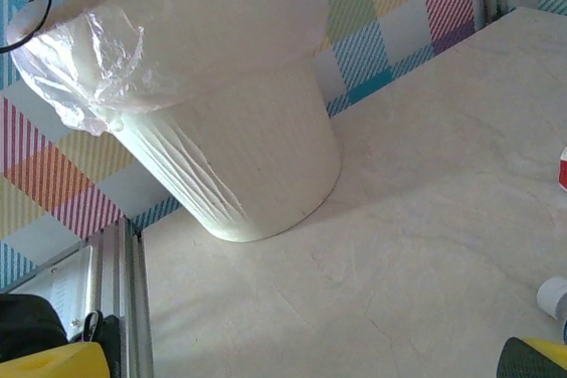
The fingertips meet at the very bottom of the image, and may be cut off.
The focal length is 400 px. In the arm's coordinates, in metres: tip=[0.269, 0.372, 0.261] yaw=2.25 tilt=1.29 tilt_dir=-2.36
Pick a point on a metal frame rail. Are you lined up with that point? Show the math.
Metal frame rail: at (132, 352)
Going straight down, the gripper lands: below the image
Offset right in the image ~ -0.299 m
Offset up in the image ~ 0.176 m
Image right, in the arm's axes = (cos(yaw), sin(yaw)) = (cos(2.25), sin(2.25)) = (-0.628, 0.778)
Image up, in the arm's axes = (-sin(yaw), cos(yaw)) = (-0.778, -0.628)
Move = offset right * image right + offset up * image up = -0.299 * (-0.628, 0.778) + 0.176 * (-0.778, -0.628) = (0.051, -0.343) m
Target = tip + move = (0.269, 0.372) + (0.051, -0.343) = (0.320, 0.029) m
Distance to move = sqrt(0.051**2 + (-0.343)**2) = 0.347 m
Lined up (within 0.02 m)? 0.347 >= 0.02, so no
